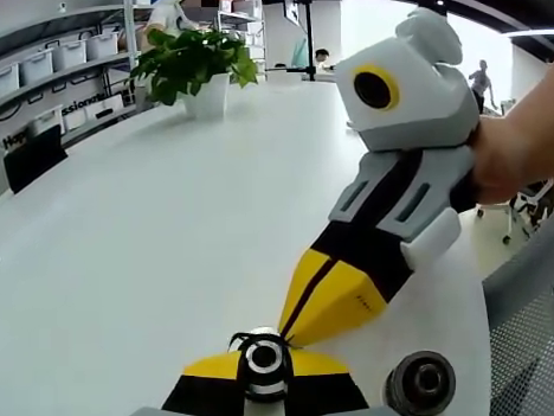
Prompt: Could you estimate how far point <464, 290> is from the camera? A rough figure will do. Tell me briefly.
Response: About 16 cm.

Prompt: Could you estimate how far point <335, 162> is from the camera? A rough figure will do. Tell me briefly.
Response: 36 cm, roughly.

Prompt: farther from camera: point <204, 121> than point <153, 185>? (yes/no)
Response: Yes

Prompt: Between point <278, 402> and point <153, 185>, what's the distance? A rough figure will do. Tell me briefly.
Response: Around 32 cm, point to point.

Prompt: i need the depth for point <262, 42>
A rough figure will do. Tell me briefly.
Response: It's about 381 cm away.

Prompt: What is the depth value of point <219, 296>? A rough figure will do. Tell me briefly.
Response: About 17 cm from the camera.

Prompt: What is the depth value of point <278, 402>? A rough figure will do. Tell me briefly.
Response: Approximately 11 cm.

